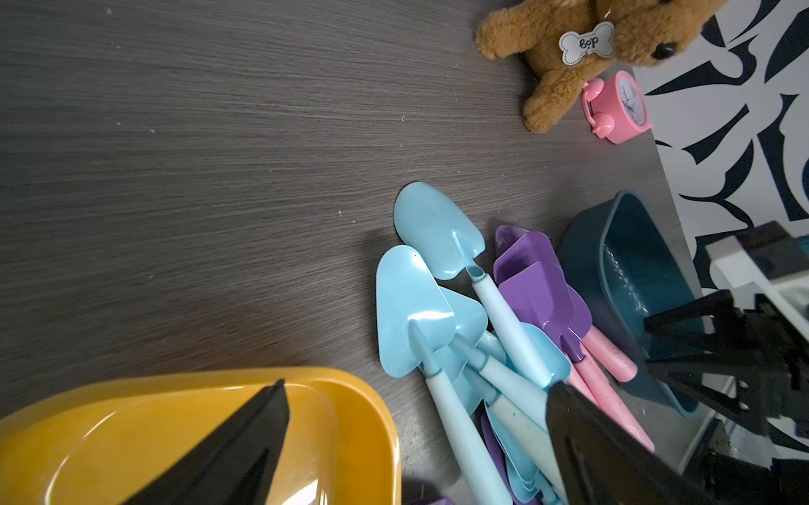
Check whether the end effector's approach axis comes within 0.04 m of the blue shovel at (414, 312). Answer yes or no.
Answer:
No
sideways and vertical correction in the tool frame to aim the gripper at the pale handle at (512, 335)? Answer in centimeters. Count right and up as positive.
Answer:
+8.4, -8.3
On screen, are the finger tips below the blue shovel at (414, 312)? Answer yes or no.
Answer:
Yes
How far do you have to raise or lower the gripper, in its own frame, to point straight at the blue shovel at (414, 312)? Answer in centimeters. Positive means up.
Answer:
-5.6
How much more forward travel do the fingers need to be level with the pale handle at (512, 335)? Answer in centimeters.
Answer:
11.6
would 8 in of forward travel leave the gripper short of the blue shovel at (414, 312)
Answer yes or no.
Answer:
No
